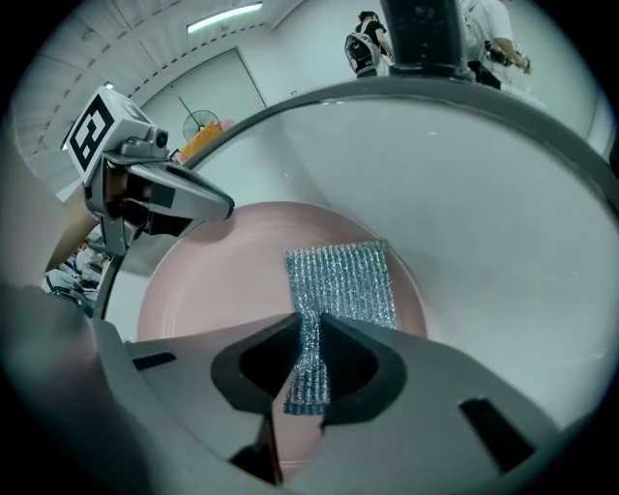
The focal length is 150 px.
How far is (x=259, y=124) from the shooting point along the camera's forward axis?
0.605 feet

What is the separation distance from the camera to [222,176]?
0.202 metres

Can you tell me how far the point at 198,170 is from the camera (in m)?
0.190

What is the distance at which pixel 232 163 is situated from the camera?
0.656 ft

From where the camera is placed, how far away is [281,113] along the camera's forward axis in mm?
161
